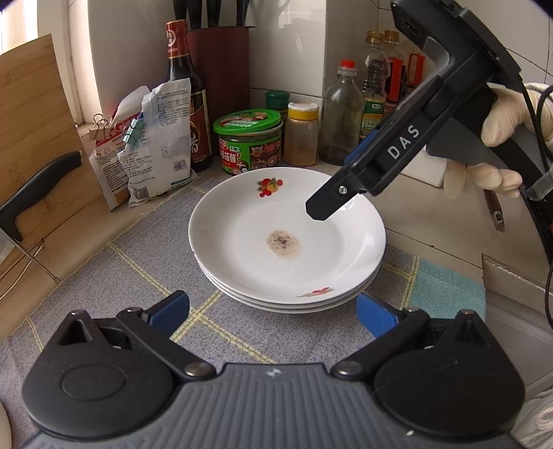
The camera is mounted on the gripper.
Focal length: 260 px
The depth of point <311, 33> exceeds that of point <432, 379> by 265mm.
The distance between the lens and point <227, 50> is 325mm.
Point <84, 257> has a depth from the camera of 249mm.
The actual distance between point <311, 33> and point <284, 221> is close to 303mm.
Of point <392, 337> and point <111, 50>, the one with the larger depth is point <111, 50>.
